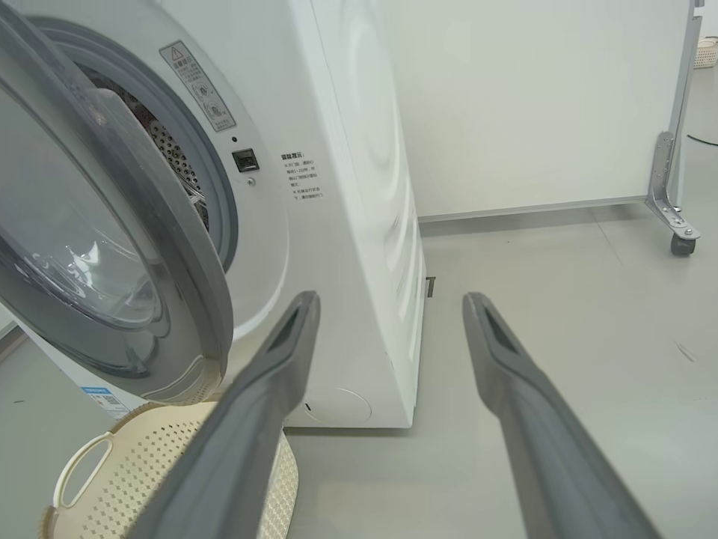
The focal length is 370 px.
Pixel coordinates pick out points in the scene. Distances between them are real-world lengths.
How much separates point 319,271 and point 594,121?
72.3cm

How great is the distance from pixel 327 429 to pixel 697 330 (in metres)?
0.644

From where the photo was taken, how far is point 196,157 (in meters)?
0.355

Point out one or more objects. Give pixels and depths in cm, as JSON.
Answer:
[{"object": "door", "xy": [181, 247], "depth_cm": 24.4}, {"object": "wheeled metal leg", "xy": [675, 217], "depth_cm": 75.6}]

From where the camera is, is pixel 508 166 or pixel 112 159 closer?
pixel 112 159

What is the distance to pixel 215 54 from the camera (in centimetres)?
28.4

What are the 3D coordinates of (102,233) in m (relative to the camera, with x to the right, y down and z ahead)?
(-0.333, -0.047, 0.487)

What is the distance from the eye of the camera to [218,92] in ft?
1.041

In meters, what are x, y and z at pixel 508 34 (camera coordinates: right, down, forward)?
(0.288, -0.453, 0.688)

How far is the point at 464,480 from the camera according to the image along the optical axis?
0.491 metres

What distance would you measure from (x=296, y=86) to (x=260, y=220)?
0.144 meters

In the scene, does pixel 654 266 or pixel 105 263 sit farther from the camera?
pixel 654 266

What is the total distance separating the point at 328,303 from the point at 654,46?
785mm

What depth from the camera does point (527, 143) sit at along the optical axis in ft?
2.652

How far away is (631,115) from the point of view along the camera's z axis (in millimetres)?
731

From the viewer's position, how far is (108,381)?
45.8 cm

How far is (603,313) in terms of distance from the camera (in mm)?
667

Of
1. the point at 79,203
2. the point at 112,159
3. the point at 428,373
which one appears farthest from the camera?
the point at 428,373
